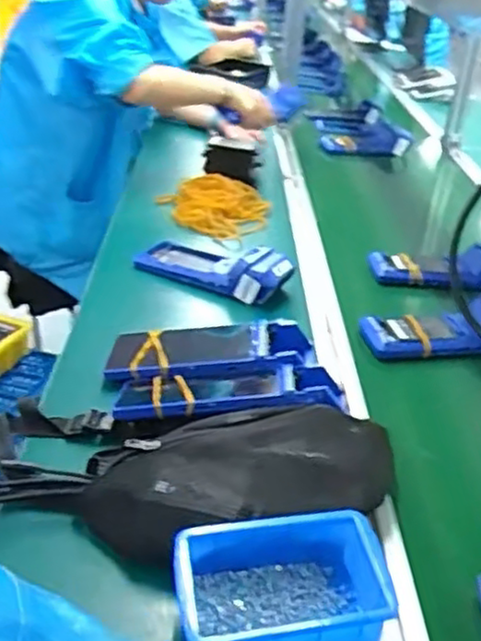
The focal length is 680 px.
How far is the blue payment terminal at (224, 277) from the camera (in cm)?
95.0
